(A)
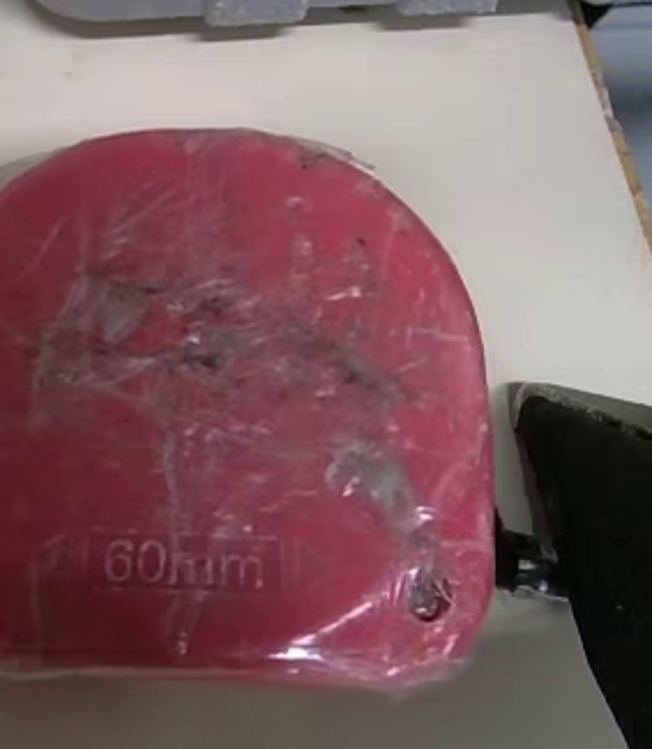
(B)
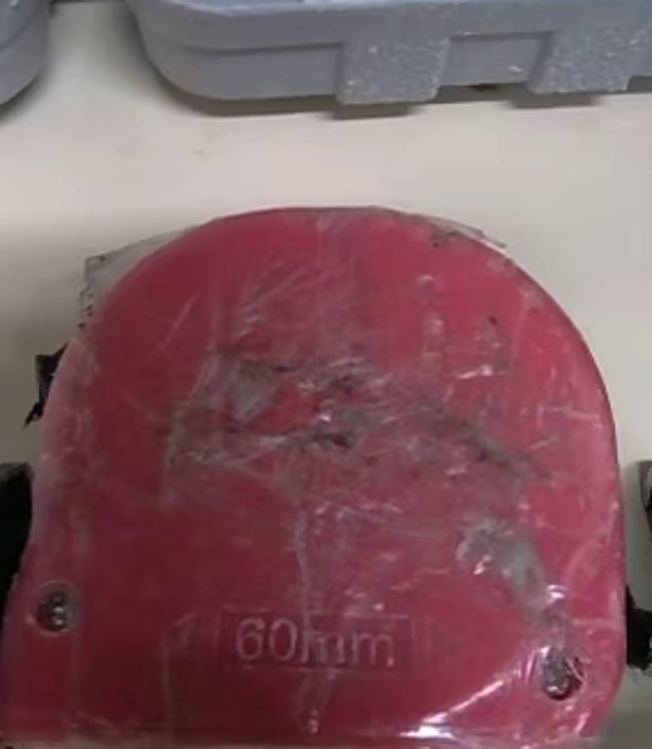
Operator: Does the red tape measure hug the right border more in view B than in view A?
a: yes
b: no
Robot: a
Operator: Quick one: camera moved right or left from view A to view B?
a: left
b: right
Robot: a
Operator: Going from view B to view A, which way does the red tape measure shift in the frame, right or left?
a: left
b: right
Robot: a
